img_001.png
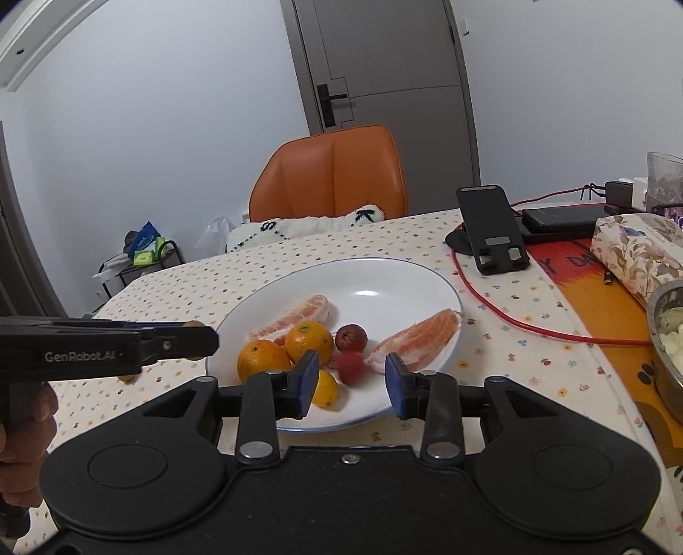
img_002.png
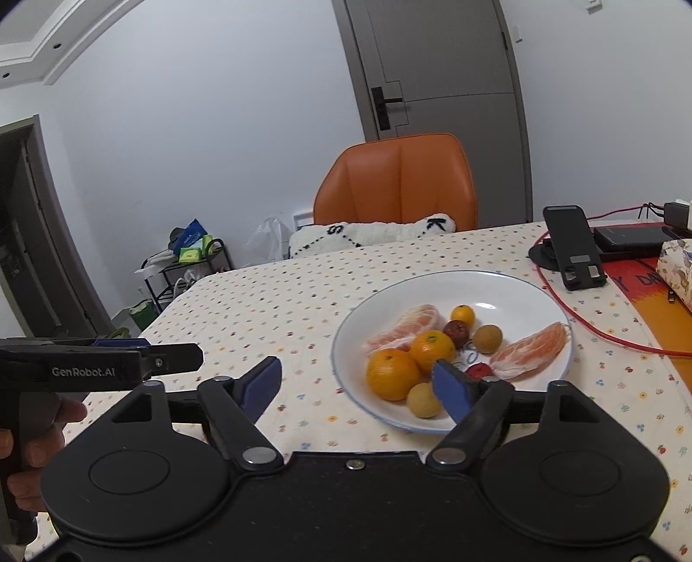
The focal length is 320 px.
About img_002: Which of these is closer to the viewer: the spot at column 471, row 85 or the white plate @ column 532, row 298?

white plate @ column 532, row 298

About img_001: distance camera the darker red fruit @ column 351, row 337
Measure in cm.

24.1

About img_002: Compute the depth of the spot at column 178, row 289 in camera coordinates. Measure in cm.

177.9

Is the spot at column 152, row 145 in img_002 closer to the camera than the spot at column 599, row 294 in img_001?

No.

